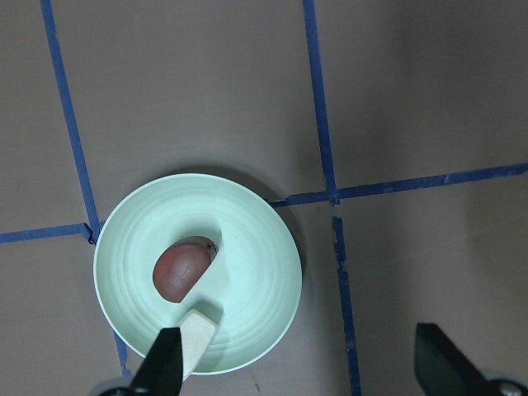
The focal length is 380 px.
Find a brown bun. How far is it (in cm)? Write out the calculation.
Position in the image: (182, 271)
Edge pixels: (159, 293), (204, 237)
Apparent size = sqrt((204 - 159)^2 + (293 - 237)^2) = 72 px
Actual size: about 6.8 cm
Distance = focal length * actual size / apparent size = 380 * 6.8 / 72 = 35.9 cm
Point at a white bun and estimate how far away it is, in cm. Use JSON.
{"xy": [199, 335], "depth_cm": 38.6}
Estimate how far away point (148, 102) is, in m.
0.39
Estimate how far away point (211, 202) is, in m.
0.39
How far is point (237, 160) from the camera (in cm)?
39.1
